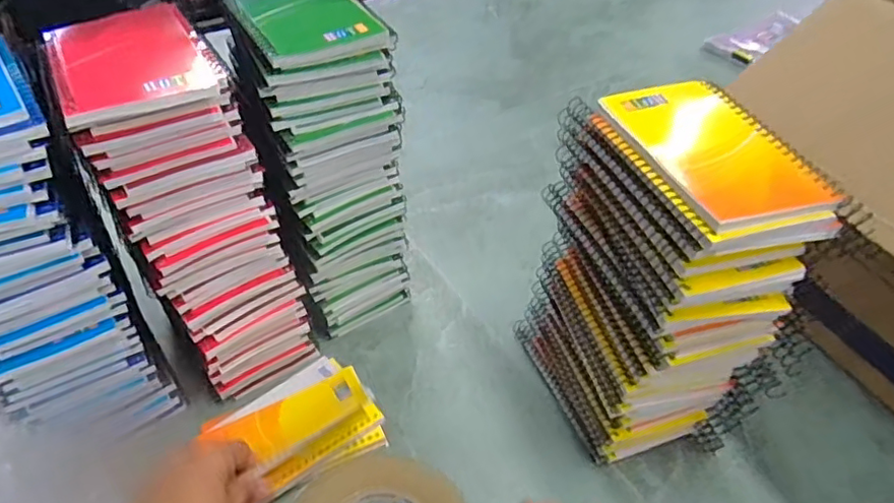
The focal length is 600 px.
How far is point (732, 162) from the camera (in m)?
0.343
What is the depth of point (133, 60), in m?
0.368
